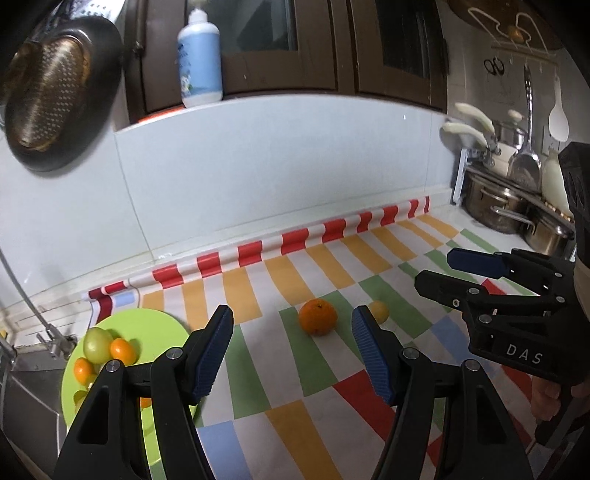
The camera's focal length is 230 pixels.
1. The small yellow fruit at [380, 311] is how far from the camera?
24.0cm.
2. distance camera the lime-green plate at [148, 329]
23.8cm.
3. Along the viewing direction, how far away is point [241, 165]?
29.8cm.
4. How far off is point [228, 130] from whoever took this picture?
26.3cm.
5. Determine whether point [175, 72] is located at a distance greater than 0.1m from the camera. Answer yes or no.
Yes.
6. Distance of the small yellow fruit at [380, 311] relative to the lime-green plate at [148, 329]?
28.9cm.
